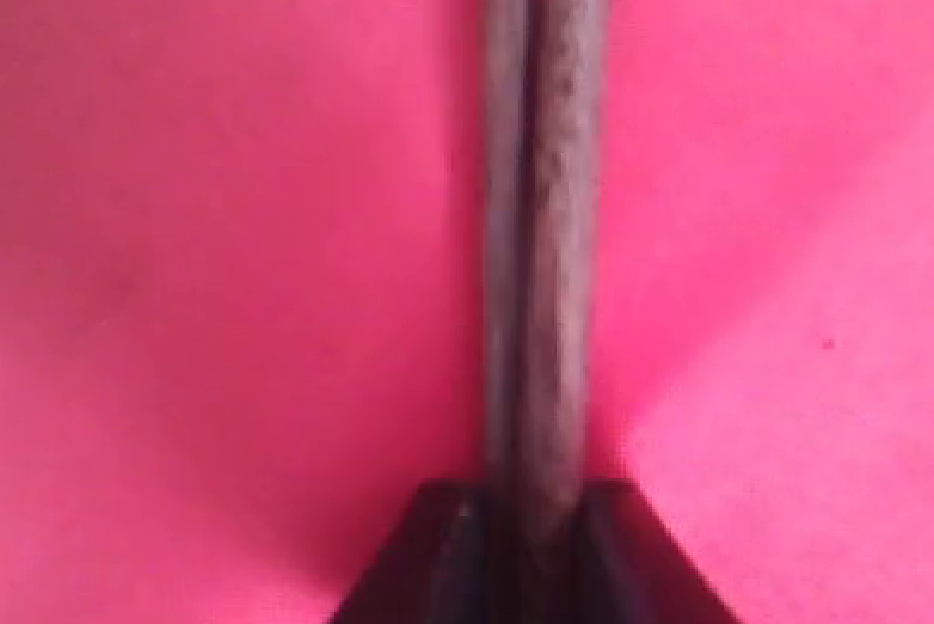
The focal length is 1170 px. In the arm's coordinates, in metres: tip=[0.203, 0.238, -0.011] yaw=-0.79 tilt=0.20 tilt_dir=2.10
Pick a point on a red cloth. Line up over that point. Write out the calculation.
Red cloth: at (125, 120)
Where the gripper would land: (519, 555)
Error right in the image ≈ -0.039 m
Error up in the image ≈ 0.043 m
Image right, in the arm's axes = (cos(yaw), sin(yaw)) = (cos(-0.79), sin(-0.79)) = (0.704, -0.710)
Image up, in the arm's axes = (-sin(yaw), cos(yaw)) = (0.710, 0.704)
Move = error right × image right + error up × image up = -0.039 × (0.704, -0.710) + 0.043 × (0.710, 0.704) = (0.003, 0.058) m
Goal = tip + move = (0.203, 0.238) + (0.003, 0.058) = (0.206, 0.296) m
Distance to move = √(0.003² + 0.058²) = 0.058 m
Lined up already (within 0.02 m)? 0.058 ≥ 0.02, so no
